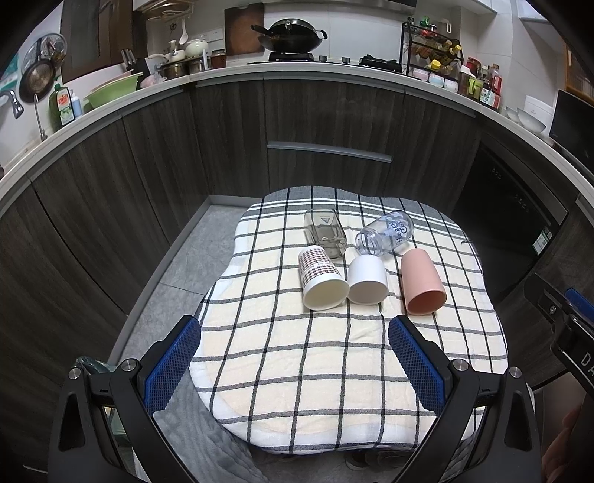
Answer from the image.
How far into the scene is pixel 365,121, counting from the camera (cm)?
Looks like 83.8 centimeters.
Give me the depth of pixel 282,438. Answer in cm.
That's 22.4 centimeters.
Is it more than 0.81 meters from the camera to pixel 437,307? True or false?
False.
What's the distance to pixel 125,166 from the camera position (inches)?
Roughly 24.3 inches.
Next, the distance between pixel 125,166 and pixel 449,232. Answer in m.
It's about 1.057 meters.
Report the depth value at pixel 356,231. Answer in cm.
49.6 centimeters from the camera.
